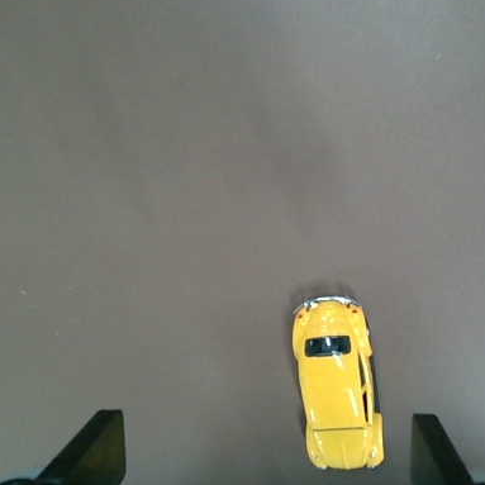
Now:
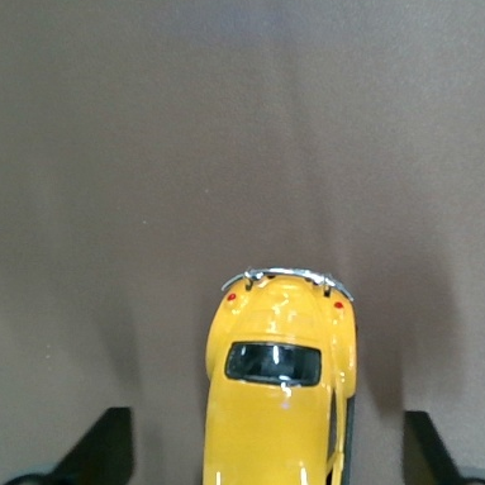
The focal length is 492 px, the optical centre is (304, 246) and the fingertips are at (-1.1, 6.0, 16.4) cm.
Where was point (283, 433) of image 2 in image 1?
[338, 379]
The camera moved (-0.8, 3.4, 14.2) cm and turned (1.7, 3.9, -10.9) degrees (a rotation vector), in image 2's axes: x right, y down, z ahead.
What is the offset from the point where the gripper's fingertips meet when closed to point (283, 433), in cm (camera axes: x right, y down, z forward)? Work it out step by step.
Same point in image 1: (338, 379)
Lens distortion: small
Corrected for the turn = (338, 379) rotated by (-1.7, -3.9, 10.9) degrees = (277, 396)
Parallax in y = 396 - 433 = -37 px
Pixels from centre = 396 - 246 = 150 px
Depth = (focal length * move down - pixels from centre * move ahead) / parallax = (492 * 3.4 - 150 * 14.2) / (-37) = (1672.8 - 2130) / (-37) = -457.2 / (-37) = 12.4 cm
Right of the camera = (x - centre x) * depth / focal length = (283 - 304) * 12.4 / 492 = -0.5 cm
Down from the camera = (y - centre y) * depth / focal length = (433 - 246) * 12.4 / 492 = 4.7 cm
Offset = (right, down, depth) - fingertips = (-0.5, 4.7, 12.4) - (-1.1, 6.0, 16.4) = (0.6, -1.3, -4.0) cm
Would closing now pinch that exact spot? maybe
